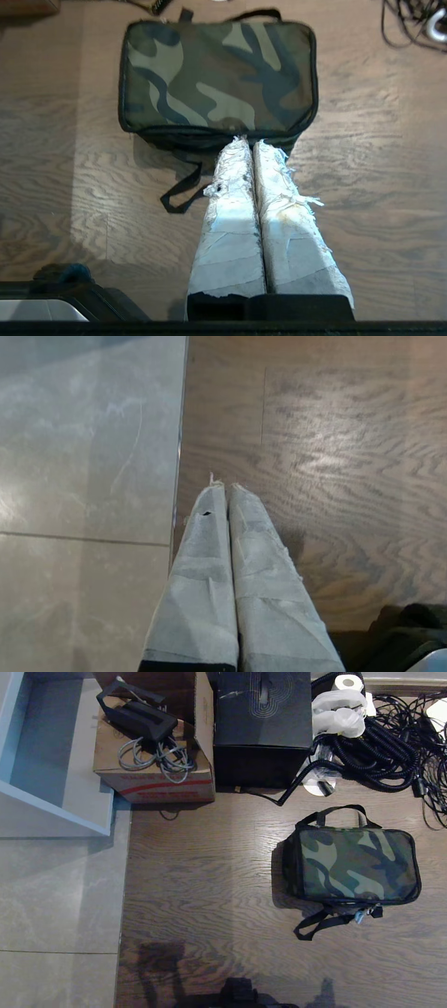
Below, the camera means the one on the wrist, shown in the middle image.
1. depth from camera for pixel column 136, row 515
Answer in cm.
It's about 60.6 cm away.
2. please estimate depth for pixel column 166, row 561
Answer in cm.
60.4 cm, roughly.
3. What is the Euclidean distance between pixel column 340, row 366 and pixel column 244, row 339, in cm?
Close to 16.2 cm.
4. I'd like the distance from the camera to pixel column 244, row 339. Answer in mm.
Approximately 639 mm.
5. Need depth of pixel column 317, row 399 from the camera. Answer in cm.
The depth is 63.9 cm.
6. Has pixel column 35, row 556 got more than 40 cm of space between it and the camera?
yep
